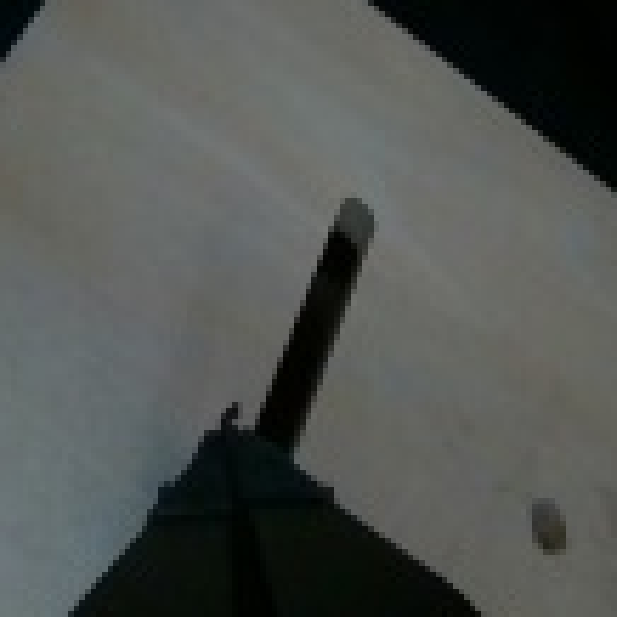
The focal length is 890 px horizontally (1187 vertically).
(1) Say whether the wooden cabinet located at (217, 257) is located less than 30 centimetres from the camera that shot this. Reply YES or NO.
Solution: YES.
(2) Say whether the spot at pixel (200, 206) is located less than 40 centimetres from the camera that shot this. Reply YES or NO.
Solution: YES.
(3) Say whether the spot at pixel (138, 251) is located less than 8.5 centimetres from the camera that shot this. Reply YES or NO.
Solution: NO.
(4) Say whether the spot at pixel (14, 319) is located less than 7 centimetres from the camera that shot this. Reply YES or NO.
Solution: NO.
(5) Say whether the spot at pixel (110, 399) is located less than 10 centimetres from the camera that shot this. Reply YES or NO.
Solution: NO.
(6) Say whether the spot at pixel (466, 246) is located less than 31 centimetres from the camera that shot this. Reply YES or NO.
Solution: YES.
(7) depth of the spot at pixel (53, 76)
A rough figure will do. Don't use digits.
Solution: Nineteen centimetres.
